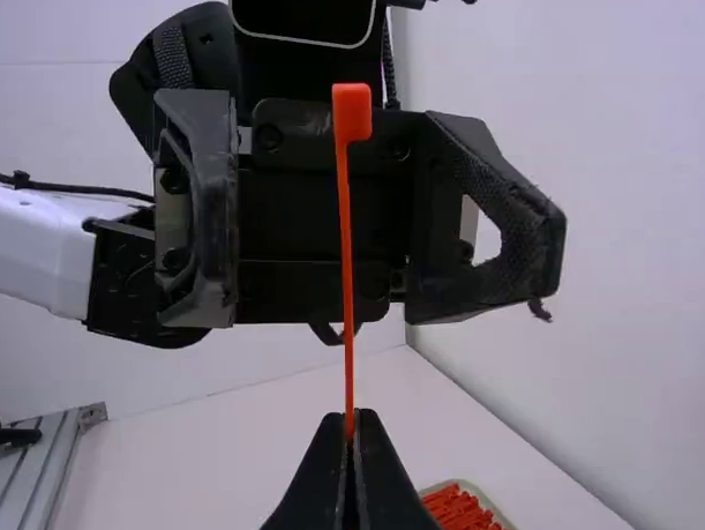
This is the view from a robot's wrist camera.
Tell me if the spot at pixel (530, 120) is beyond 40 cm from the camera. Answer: Yes.
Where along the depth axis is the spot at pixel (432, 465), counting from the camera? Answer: 64.8 cm.
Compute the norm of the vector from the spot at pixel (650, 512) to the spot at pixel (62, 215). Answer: 67.4 cm.
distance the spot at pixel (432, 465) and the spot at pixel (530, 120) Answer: 50.5 cm.
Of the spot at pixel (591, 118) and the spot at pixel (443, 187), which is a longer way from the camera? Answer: The spot at pixel (591, 118).
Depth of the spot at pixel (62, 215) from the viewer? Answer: 22.1 cm.
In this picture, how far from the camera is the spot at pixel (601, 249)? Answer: 55.1 cm.
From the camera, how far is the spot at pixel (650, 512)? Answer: 53.7 cm.
